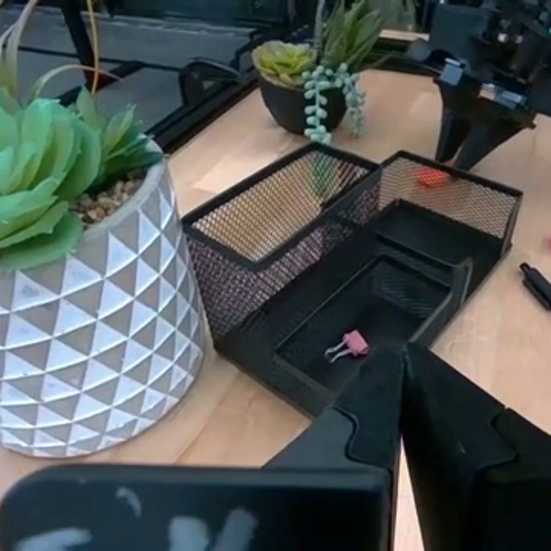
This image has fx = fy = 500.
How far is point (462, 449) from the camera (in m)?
0.062
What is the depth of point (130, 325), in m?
0.217
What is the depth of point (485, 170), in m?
0.466
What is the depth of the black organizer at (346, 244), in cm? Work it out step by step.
Actual size ≈ 21.5 cm
Edges: (212, 339), (474, 176)
Size in the image = √((474 − 212)² + (339 − 176)²) = 309 px
Distance = focal length × actual size / size in the image = 500 × 21.5 / 309 = 34.8 cm
